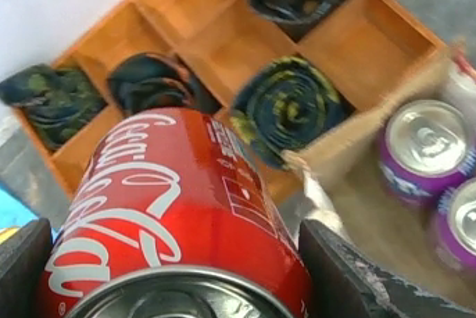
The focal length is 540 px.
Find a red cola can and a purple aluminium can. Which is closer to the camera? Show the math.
Red cola can: pixel (175, 289), depth ≈ 10.0 cm
Purple aluminium can: pixel (429, 150), depth ≈ 36.9 cm
Depths: 10.0 < 36.9
Closer to the camera: red cola can
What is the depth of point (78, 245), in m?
0.11
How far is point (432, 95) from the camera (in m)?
0.38
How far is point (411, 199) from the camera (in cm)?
41.5
